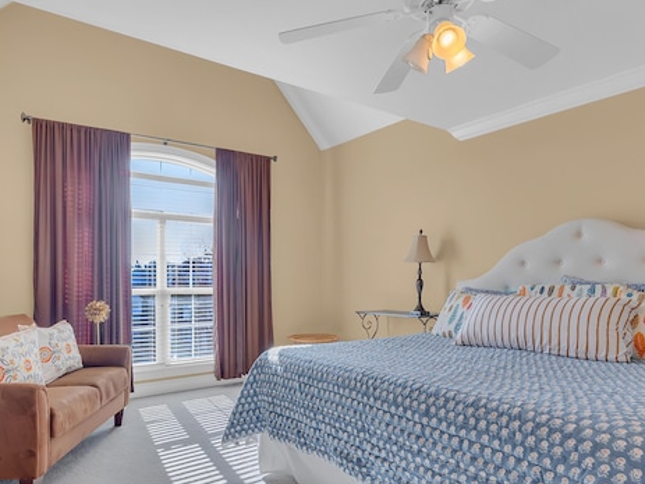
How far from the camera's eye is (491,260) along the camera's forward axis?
3751 mm

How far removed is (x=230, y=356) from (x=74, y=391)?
205cm

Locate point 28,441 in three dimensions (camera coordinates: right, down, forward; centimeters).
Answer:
(-141, 96, 207)

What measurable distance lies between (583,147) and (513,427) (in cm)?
260

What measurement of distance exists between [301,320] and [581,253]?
297cm

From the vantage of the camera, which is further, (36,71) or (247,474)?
(36,71)

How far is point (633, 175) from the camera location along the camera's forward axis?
307cm

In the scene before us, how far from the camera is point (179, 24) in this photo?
2.38 m

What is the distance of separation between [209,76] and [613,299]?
401cm

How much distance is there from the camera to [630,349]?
7.57ft

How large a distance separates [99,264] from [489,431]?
3.46 m

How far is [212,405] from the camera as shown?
3879mm

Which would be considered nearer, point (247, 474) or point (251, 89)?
point (247, 474)

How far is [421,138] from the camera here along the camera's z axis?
440 centimetres

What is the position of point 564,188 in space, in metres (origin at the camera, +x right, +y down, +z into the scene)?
(1.72, -0.37, 3.38)

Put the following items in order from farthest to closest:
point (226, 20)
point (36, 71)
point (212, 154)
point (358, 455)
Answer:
point (212, 154), point (36, 71), point (226, 20), point (358, 455)

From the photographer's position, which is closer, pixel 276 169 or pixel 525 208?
pixel 525 208

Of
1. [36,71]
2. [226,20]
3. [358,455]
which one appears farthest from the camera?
[36,71]

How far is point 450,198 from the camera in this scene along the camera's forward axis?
13.5 feet

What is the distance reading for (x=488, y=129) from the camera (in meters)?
3.85

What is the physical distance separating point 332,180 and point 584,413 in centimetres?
429

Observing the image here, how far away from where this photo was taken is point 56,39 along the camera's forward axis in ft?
12.8

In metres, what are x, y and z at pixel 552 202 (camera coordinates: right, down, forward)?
(1.66, -0.27, 3.44)
